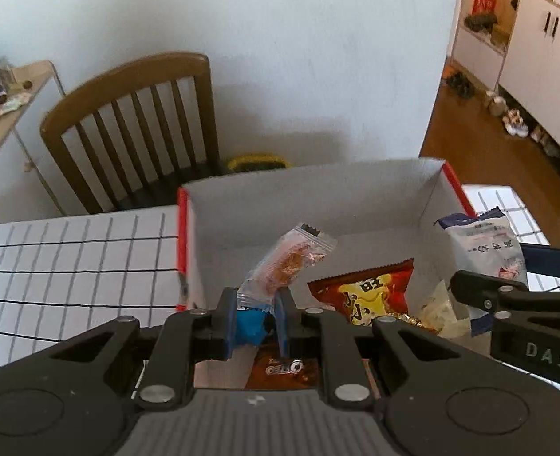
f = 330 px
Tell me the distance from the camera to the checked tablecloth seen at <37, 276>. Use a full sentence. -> The checked tablecloth seen at <37, 276> appears at a camera distance of 358 millimetres.
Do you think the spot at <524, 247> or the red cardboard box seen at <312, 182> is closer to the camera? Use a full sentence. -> Comparing how far the spot at <524, 247> and the red cardboard box seen at <312, 182> are from the camera, the nearer is the spot at <524, 247>.
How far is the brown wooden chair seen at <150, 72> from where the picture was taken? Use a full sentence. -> The camera depth at the brown wooden chair seen at <150, 72> is 702 millimetres.
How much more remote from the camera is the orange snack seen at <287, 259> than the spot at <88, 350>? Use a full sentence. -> The difference in camera distance, the orange snack seen at <287, 259> minus the spot at <88, 350>, is 93 millimetres.
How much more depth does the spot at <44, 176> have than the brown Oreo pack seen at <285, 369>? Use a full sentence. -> The spot at <44, 176> is farther from the camera than the brown Oreo pack seen at <285, 369> by 459 millimetres.
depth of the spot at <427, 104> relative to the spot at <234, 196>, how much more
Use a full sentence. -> Seen from the camera, the spot at <427, 104> lies further off than the spot at <234, 196> by about 797 millimetres.
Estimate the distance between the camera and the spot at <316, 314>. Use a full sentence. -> The spot at <316, 314> appears at a camera distance of 102 millimetres.
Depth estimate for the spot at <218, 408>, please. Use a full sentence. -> The camera is separated from the spot at <218, 408> by 56 millimetres.
